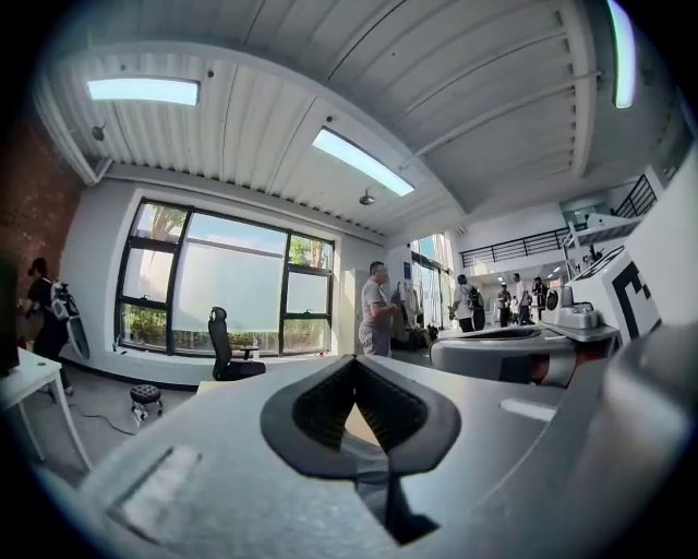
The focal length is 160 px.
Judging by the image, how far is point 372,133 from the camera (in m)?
1.322

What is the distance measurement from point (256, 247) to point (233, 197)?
0.850 metres

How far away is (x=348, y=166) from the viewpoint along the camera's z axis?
70.12 inches

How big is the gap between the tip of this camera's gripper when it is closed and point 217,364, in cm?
201.7

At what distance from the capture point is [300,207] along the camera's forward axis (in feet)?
8.301

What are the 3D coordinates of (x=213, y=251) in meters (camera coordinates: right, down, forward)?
(-2.043, -0.345, 2.015)

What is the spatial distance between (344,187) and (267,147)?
1112mm

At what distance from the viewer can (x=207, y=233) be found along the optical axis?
1979mm

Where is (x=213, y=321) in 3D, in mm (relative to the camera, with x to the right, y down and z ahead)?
(-1459, 495, 1412)

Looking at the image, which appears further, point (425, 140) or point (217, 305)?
point (217, 305)

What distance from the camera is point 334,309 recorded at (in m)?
2.947

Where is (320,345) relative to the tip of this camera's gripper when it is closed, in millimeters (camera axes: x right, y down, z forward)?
(-581, 1264, 2787)

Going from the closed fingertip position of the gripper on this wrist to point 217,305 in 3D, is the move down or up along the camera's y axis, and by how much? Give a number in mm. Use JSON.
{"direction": "down", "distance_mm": 383}

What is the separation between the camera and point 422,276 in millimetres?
4838

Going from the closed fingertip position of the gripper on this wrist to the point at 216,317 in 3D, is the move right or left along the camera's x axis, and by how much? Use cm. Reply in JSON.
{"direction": "left", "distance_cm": 149.0}

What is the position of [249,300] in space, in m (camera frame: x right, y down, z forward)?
(-1.553, 0.396, 2.268)

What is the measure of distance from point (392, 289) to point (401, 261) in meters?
0.899

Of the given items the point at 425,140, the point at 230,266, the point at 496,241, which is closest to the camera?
the point at 425,140

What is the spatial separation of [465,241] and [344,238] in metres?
6.202

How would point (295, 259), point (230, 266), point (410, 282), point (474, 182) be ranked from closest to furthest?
point (474, 182)
point (230, 266)
point (295, 259)
point (410, 282)

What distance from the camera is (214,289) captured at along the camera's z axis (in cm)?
197.3

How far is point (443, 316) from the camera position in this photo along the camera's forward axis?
16.532 ft

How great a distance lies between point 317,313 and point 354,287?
35.55 inches

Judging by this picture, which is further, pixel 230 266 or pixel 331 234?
pixel 331 234

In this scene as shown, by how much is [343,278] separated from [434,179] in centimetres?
203.3

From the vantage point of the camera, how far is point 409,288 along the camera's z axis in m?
3.636

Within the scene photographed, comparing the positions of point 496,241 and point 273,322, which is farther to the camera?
point 496,241
